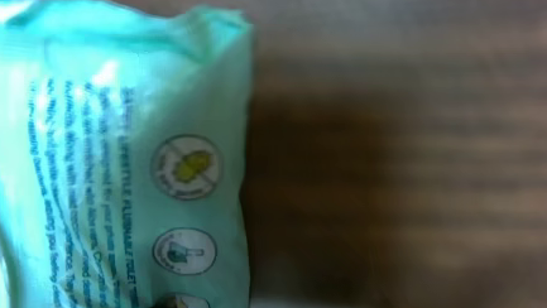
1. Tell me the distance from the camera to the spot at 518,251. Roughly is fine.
0.10 m
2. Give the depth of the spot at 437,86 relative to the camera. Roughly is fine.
0.09 m
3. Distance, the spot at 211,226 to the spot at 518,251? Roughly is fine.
0.07 m
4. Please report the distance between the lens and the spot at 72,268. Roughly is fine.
0.10 m
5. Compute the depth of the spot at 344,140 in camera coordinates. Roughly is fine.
0.10 m
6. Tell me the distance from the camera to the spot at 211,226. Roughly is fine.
0.10 m
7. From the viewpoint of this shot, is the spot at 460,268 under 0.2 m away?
yes
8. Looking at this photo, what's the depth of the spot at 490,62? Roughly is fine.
0.09 m
